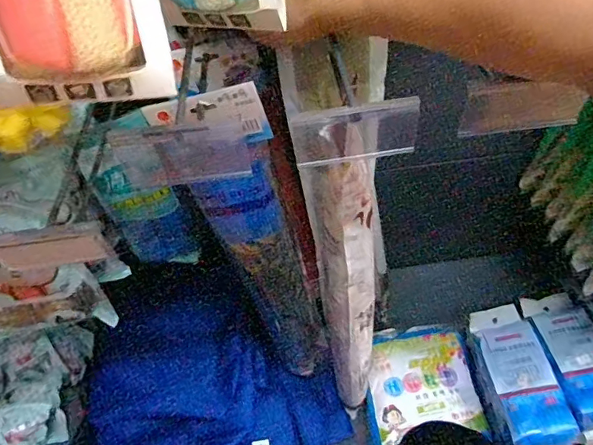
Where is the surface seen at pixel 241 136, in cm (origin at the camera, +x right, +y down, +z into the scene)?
(-4.7, -7.4, 42.1)

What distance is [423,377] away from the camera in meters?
0.739

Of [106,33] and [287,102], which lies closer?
[106,33]

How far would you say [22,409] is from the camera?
807 mm

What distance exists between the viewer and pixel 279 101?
0.465 meters

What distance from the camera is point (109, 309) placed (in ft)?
1.884

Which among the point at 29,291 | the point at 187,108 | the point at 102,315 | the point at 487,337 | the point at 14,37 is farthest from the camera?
the point at 487,337

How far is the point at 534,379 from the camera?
0.661m

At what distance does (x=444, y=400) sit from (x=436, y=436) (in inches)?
2.58

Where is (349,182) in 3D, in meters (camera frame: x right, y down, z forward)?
(0.043, -0.032, 0.388)

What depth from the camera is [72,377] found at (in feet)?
2.794

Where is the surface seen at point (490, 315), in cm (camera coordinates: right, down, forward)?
(32.0, 15.3, 76.4)

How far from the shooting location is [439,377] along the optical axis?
74.0cm

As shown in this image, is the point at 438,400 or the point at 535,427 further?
the point at 438,400

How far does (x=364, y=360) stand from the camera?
0.652 metres

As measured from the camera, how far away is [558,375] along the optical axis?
2.180 feet

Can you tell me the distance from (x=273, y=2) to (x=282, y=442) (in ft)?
2.141

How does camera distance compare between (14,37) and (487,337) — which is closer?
(14,37)

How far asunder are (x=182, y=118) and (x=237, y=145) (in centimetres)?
5.1

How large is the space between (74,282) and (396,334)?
1.736 ft

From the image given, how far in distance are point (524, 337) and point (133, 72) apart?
26.74 inches

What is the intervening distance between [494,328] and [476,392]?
106 millimetres

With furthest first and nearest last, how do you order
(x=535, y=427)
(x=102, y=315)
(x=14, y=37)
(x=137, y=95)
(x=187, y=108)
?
1. (x=535, y=427)
2. (x=102, y=315)
3. (x=187, y=108)
4. (x=137, y=95)
5. (x=14, y=37)
